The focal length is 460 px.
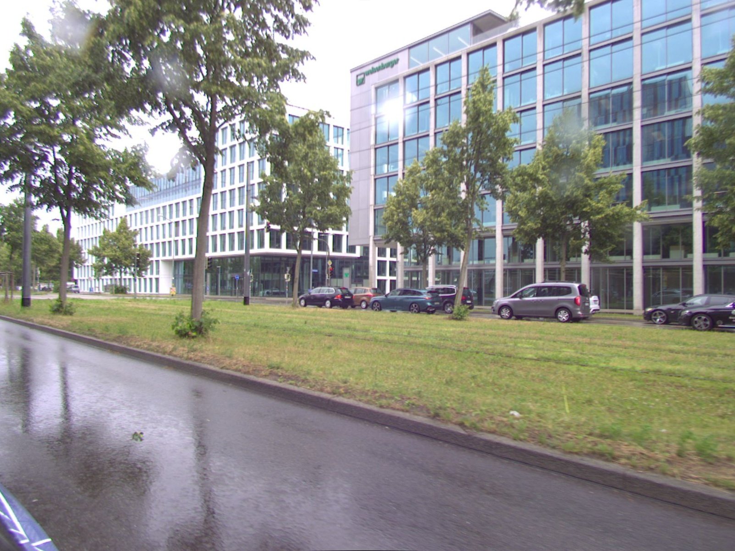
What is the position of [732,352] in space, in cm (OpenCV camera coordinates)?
(725, 149, 911)

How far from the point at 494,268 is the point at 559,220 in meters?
17.2

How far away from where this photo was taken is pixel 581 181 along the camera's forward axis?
83.8ft

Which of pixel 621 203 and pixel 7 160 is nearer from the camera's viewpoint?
pixel 7 160

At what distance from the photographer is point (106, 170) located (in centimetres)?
1574

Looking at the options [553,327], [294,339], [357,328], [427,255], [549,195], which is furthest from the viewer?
[427,255]

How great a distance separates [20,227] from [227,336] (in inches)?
721

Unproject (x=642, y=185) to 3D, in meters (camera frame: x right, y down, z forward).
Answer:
(20.81, -6.61, 34.69)

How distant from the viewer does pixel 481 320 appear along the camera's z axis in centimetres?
1775

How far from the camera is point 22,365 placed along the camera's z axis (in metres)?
7.90

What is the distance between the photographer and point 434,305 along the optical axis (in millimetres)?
25053

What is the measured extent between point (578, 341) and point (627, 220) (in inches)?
753

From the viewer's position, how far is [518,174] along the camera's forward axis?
59.5 ft

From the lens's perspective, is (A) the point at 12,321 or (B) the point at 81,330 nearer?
(B) the point at 81,330

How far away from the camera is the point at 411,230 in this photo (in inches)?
1387

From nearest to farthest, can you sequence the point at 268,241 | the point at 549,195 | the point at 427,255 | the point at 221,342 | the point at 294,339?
the point at 221,342
the point at 294,339
the point at 549,195
the point at 427,255
the point at 268,241

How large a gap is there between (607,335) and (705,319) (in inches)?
282

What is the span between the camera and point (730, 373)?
22.5 ft

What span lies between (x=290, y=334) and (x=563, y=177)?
22.5 meters

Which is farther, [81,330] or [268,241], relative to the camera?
[268,241]

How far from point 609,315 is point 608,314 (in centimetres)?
167

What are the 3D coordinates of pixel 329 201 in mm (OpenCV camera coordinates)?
(-2036, -3859, 24727)

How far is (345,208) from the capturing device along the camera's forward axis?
962 inches
